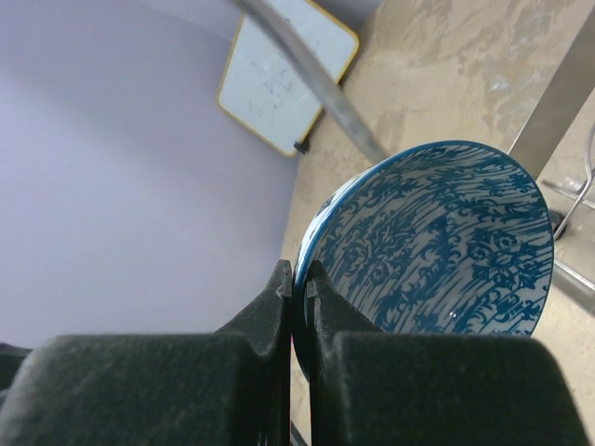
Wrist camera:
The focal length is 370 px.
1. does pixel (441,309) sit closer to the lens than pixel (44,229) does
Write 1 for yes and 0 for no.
1
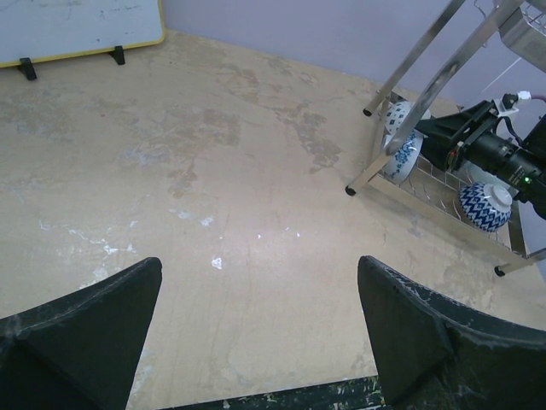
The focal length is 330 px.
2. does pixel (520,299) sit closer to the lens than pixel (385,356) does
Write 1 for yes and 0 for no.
0
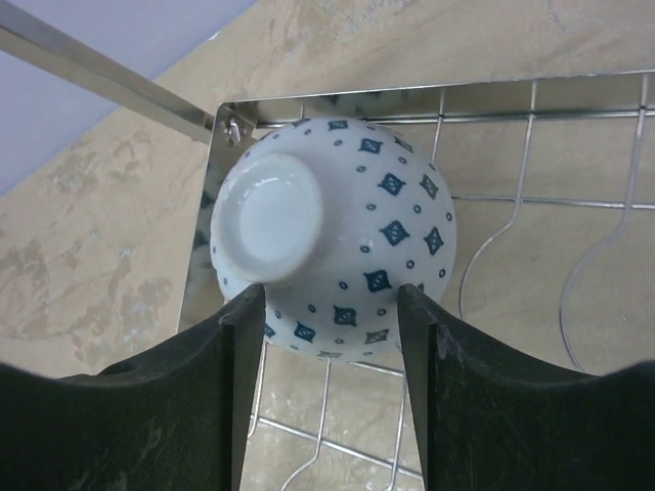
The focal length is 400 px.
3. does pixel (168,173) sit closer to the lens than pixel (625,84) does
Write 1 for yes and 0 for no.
0
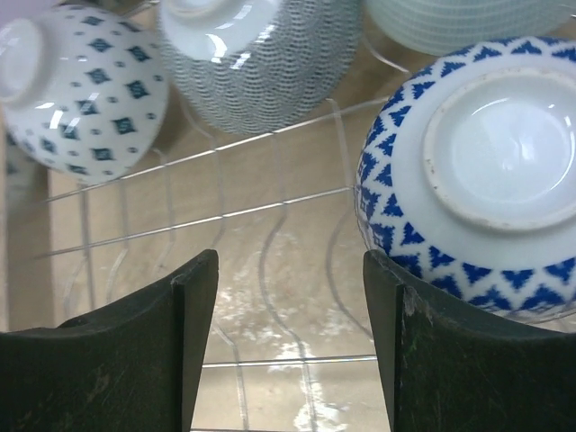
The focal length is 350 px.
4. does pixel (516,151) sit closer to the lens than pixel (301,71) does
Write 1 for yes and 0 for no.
1
